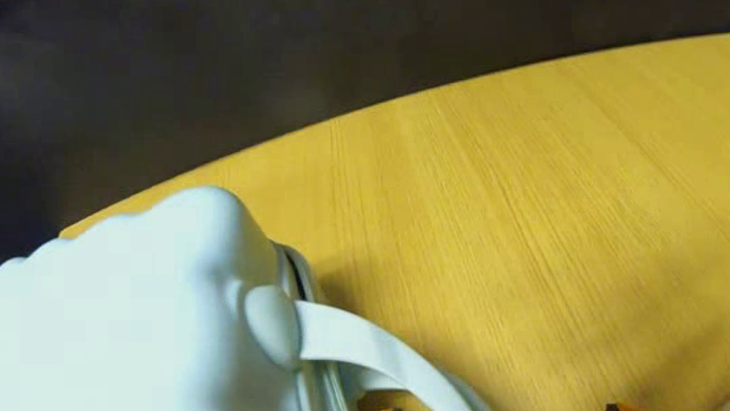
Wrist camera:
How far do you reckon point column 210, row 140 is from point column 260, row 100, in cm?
About 7.6 cm.
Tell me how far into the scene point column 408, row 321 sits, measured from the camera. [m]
About 0.257 m.
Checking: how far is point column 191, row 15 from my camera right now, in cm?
About 34.0 cm.
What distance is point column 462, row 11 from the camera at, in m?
About 0.376 m.
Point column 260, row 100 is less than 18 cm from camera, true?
No.
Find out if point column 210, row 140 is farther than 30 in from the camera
No.
